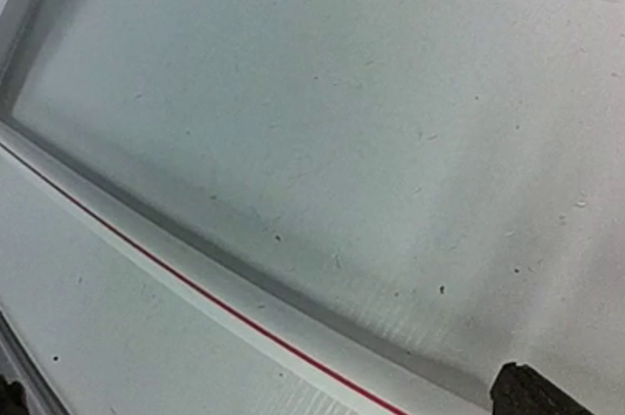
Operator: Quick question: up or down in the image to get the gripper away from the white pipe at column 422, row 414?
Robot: up
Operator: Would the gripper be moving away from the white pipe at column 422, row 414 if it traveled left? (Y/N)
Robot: Y
